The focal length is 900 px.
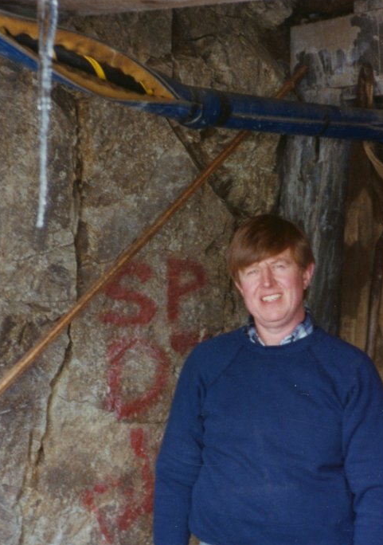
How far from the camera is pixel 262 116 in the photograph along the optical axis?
10.5ft

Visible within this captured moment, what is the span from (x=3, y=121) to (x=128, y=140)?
1.76ft

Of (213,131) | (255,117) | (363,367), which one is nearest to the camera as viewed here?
(363,367)

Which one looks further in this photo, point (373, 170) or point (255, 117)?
point (373, 170)

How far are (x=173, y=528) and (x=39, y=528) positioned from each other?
2.63ft

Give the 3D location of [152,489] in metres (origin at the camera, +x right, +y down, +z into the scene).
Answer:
(-0.15, 0.85, 3.59)

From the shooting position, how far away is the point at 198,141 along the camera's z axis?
12.1ft

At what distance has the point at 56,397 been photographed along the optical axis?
11.0ft

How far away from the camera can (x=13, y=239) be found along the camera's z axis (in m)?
3.21

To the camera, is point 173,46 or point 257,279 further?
point 173,46

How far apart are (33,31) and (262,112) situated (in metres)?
1.06

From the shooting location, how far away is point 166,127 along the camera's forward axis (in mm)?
3587

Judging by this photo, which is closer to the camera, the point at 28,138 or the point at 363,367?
the point at 363,367

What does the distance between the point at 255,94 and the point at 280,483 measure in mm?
1895

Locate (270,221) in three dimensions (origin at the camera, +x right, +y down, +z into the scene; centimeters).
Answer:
(24, -15, 273)

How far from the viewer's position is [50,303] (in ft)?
10.8

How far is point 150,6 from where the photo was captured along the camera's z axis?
2.61m

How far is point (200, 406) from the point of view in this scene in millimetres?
2757

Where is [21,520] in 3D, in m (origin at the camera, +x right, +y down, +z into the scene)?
(-0.60, 0.88, 3.27)

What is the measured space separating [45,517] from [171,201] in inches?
50.3

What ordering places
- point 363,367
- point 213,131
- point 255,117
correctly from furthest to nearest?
point 213,131 → point 255,117 → point 363,367

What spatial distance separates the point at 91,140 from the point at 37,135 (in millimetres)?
251

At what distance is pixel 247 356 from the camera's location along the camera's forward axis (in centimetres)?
272
